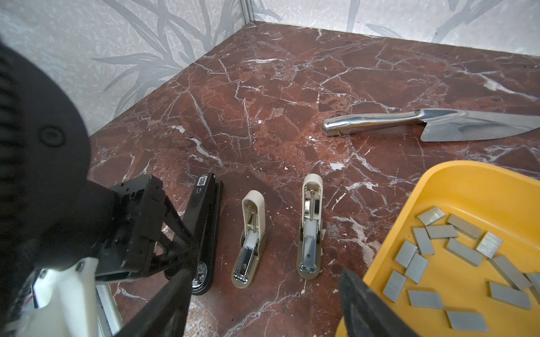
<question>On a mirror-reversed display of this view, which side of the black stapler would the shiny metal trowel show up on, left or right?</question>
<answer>left</answer>
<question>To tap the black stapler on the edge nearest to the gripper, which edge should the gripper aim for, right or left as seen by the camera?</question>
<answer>right</answer>
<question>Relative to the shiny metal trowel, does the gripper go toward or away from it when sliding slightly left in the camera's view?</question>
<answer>away from</answer>
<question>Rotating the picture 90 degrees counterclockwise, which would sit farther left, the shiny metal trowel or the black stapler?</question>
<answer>the shiny metal trowel</answer>
